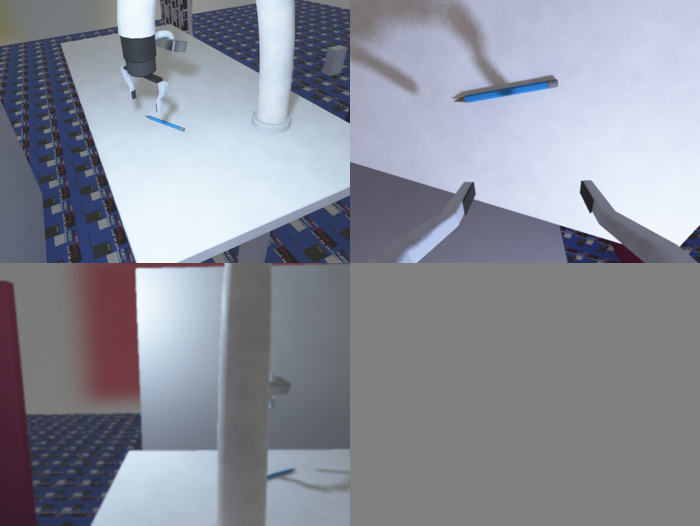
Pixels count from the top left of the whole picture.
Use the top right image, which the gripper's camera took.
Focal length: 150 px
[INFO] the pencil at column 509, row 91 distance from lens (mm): 177
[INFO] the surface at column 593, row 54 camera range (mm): 171
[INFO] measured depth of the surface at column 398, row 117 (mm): 199
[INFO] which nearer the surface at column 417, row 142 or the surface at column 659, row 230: surface at column 417, row 142
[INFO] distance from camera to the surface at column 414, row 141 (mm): 209
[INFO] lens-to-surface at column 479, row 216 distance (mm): 589
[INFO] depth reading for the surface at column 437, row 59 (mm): 176
